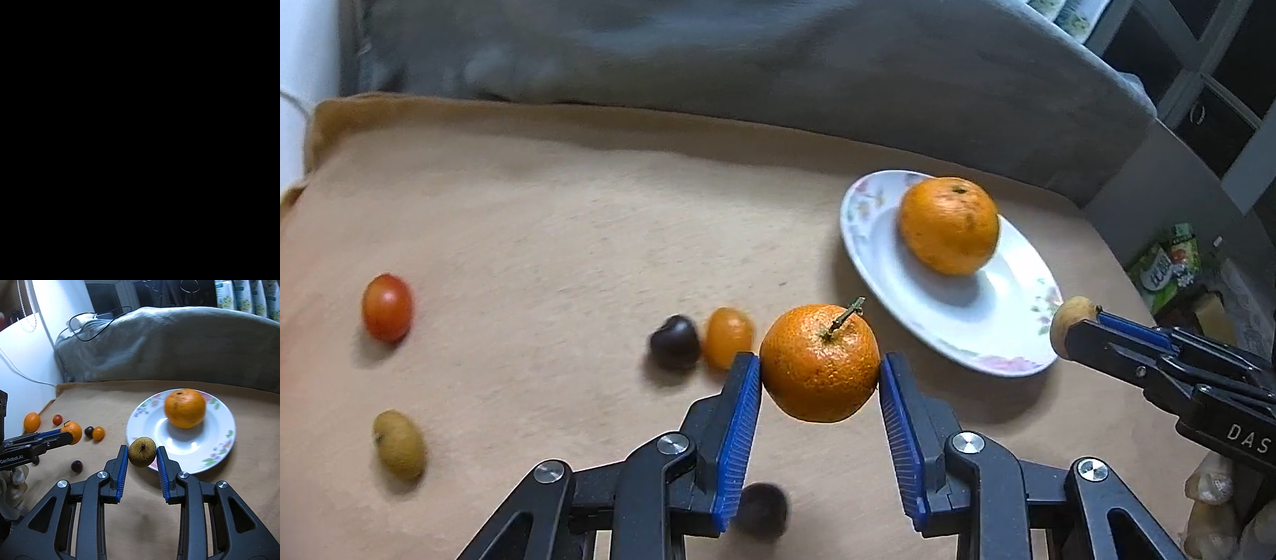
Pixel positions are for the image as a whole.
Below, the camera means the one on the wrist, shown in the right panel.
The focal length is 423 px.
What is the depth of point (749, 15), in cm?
23.9
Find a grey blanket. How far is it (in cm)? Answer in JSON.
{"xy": [692, 5], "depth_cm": 22.5}
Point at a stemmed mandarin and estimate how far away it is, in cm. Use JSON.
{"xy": [820, 363], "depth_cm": 11.1}
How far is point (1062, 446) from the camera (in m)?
0.221
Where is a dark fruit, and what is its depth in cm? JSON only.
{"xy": [675, 343], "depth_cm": 17.3}
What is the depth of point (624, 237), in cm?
21.8
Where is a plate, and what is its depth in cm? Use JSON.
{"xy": [973, 328], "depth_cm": 26.6}
